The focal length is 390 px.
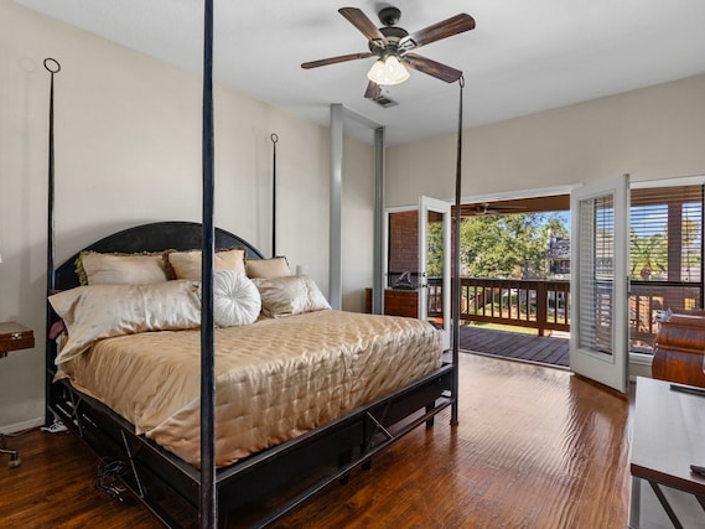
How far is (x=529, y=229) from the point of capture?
8.34 m

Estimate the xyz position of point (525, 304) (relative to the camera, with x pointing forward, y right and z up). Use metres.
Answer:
(6.53, 2.84, -0.65)

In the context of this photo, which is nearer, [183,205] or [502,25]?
[502,25]

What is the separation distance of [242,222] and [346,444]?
2.72 m

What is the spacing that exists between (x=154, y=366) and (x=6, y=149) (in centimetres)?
204

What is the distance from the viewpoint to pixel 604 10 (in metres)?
2.69

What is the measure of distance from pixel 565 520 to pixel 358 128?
4.50 metres

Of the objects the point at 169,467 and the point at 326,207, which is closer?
the point at 169,467

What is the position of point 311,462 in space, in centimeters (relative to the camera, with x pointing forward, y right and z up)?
(176, -19, -89)

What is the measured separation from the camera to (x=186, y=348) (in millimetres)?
1849

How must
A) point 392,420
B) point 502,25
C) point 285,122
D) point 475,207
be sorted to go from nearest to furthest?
point 392,420
point 502,25
point 285,122
point 475,207

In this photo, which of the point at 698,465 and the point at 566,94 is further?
the point at 566,94

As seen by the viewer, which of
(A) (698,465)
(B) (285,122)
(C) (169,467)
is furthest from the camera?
(B) (285,122)

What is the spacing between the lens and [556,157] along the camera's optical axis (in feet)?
14.5

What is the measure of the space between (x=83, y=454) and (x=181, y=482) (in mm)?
1278

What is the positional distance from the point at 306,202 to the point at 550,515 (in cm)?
379

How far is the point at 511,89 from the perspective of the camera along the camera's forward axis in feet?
12.9

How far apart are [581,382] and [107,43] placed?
5.12 m

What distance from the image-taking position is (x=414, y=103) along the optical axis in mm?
4297

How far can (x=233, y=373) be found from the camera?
4.95 feet

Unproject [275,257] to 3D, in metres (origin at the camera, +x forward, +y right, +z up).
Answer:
(4.05, -0.80, 0.08)

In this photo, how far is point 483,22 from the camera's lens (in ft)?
9.28

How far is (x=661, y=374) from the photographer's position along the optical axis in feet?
9.29
